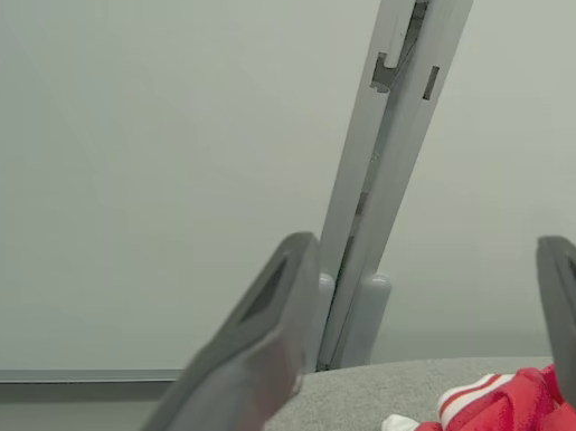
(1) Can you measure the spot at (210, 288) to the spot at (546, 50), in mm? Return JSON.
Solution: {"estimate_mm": 440}
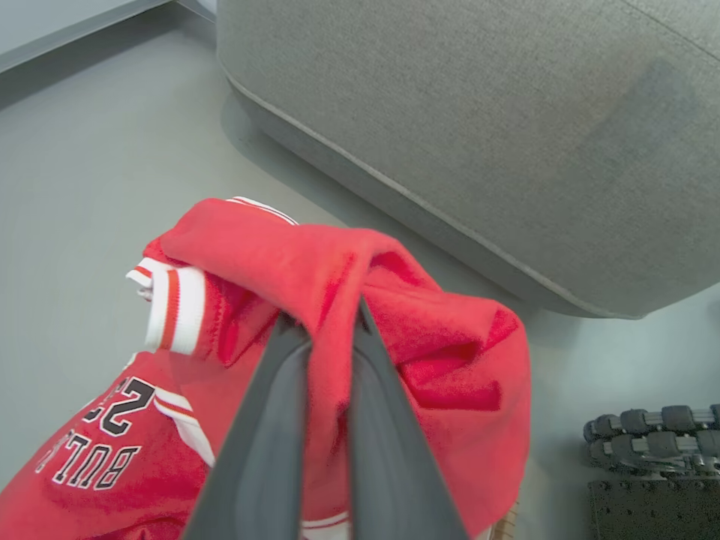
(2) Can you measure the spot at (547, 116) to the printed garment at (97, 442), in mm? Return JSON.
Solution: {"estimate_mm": 369}
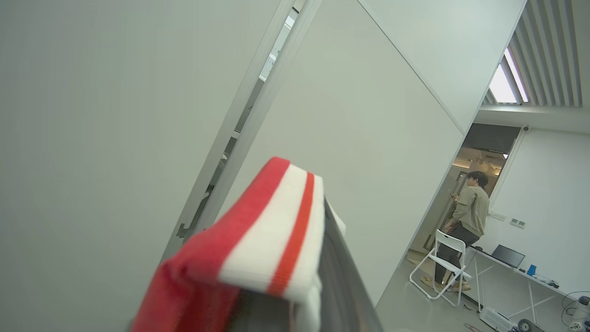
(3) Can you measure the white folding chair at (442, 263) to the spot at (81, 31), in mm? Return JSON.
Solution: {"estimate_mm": 3363}
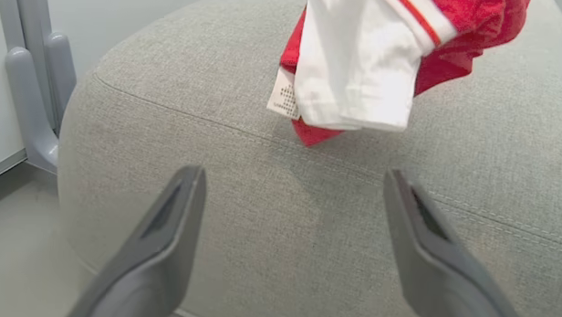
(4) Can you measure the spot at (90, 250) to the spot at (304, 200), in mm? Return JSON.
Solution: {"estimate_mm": 250}
